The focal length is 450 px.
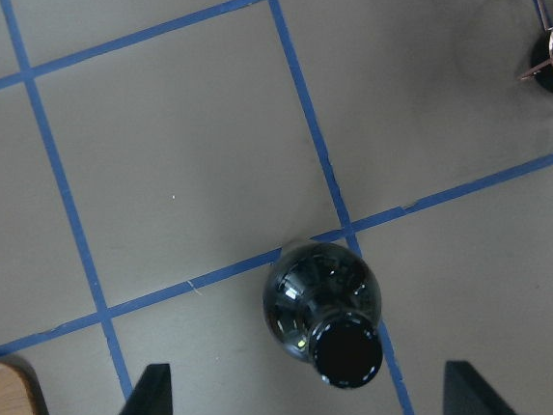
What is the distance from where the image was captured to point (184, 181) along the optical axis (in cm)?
42.3

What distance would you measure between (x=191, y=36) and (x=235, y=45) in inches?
1.70

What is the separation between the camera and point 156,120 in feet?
1.392

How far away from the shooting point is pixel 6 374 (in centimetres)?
41.1

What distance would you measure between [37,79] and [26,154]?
0.073 m

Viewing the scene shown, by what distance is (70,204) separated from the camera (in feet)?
1.380

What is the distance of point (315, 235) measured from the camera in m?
0.423

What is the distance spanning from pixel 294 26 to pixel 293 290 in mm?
282

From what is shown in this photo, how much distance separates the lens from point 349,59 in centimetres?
43.0

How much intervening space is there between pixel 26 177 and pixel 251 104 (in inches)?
8.81

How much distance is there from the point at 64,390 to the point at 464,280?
390mm

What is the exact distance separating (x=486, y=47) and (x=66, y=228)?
0.436 meters

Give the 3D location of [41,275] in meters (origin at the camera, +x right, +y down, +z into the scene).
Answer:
(-0.221, 0.064, 0.417)

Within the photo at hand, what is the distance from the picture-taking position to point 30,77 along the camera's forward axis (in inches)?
16.69

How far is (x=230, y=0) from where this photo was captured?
16.92 inches

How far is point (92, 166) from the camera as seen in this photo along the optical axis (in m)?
0.422

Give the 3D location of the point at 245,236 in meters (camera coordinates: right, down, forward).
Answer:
(-0.029, 0.028, 0.422)

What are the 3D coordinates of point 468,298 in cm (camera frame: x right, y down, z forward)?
(18.1, 8.6, 42.4)
